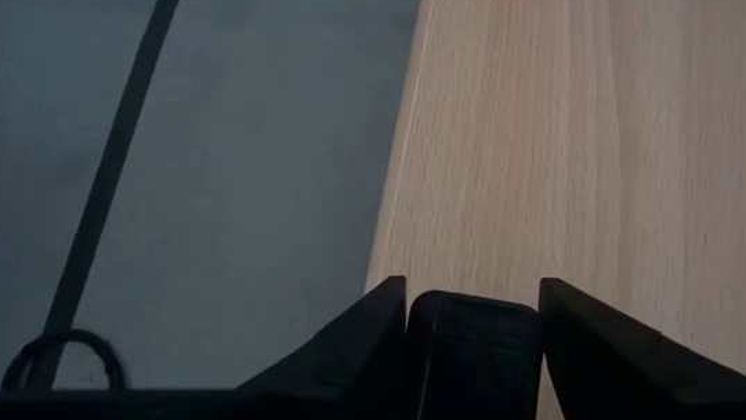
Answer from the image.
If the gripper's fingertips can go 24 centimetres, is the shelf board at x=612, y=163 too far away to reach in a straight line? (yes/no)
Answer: No.
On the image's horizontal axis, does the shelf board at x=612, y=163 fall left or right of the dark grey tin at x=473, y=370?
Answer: right
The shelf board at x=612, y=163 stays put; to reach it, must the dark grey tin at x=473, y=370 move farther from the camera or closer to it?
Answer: farther
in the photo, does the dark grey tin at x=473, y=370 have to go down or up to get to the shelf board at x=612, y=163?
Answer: up
